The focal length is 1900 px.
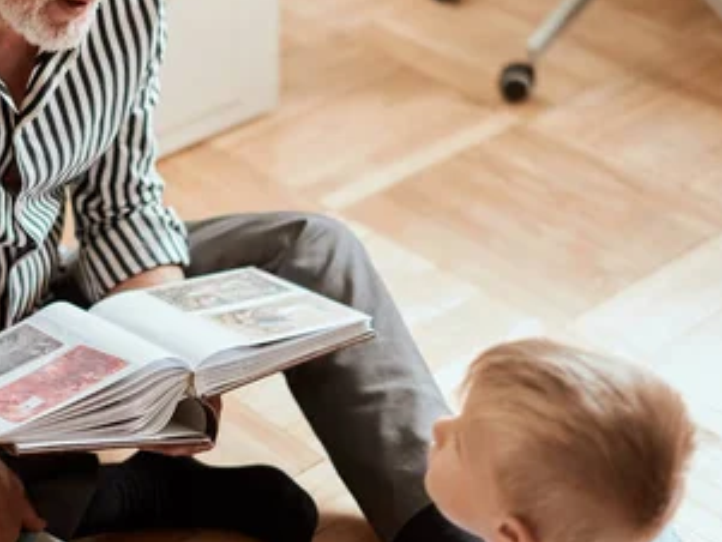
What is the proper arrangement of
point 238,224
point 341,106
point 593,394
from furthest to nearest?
point 341,106
point 238,224
point 593,394

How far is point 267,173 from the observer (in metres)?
2.60

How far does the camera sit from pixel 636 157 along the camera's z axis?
105 inches

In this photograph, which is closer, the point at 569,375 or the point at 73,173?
the point at 569,375

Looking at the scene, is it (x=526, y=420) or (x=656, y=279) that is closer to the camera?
(x=526, y=420)

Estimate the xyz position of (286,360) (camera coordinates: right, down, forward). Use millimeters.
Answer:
(-70, 85, 1798)

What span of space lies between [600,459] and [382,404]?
595mm

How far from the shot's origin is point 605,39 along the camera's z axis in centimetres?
295

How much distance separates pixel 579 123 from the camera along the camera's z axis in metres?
2.73

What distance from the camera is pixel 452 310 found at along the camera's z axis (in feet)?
7.67

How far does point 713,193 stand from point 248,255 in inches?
31.9

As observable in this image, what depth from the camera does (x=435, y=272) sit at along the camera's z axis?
241 centimetres

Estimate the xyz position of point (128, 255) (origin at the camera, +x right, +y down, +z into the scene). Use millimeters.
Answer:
(-239, -16, 1940)

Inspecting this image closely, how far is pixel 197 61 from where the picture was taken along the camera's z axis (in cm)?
259

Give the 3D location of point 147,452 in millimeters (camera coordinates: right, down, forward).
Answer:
(-224, 190, 1980)

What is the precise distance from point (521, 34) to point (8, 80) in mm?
1301

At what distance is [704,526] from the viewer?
1999 mm

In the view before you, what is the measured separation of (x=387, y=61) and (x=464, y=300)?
0.65 m

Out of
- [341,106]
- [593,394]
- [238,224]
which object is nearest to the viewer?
[593,394]

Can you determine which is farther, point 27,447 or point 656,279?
point 656,279

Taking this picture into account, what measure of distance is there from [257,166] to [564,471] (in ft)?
4.38

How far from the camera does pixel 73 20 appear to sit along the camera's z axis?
1.72 meters

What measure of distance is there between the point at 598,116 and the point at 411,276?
0.50 m
